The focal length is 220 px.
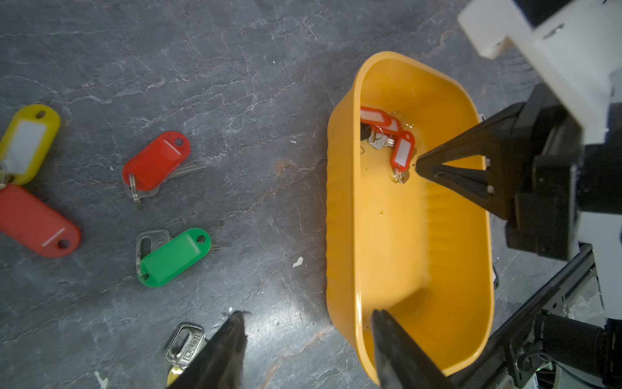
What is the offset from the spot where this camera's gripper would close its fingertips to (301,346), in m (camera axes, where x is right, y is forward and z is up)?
(-0.007, 0.098, -0.074)

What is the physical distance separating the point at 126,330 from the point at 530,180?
264 millimetres

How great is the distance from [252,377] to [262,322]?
0.04m

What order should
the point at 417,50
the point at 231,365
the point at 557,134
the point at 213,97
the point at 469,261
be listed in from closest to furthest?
1. the point at 231,365
2. the point at 557,134
3. the point at 213,97
4. the point at 469,261
5. the point at 417,50

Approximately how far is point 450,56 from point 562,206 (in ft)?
1.03

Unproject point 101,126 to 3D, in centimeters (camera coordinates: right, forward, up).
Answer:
(-14.0, 14.7, 4.4)

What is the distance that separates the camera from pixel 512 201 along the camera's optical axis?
0.14m

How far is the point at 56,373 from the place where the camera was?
0.421 ft

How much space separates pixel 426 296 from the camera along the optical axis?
0.824 feet

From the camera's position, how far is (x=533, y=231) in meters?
0.12

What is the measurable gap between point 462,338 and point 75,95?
355mm

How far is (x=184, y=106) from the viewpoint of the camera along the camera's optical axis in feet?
0.56

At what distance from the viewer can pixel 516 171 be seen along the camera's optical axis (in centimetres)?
13.2

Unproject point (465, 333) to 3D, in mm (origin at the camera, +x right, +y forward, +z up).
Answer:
(148, 206, -121)

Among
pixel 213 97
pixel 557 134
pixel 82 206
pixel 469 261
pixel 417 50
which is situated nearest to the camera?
pixel 557 134

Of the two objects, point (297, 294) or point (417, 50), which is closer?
point (297, 294)

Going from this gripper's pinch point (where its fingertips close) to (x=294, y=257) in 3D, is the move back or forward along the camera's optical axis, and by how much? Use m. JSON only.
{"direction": "forward", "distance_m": 0.102}

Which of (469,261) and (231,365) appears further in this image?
(469,261)

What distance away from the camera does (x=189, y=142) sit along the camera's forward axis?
0.549 ft

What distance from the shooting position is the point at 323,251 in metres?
0.21

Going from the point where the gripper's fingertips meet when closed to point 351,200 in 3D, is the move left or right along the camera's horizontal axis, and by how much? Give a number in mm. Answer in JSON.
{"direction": "right", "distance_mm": 30}

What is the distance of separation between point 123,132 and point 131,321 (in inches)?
4.74

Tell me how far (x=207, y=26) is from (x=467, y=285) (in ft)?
1.10

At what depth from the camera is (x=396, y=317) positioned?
234 mm

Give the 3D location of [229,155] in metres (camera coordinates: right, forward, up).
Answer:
(-0.066, 0.181, 0.032)

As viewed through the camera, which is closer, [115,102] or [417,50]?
[115,102]

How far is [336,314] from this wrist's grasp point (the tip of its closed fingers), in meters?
0.09
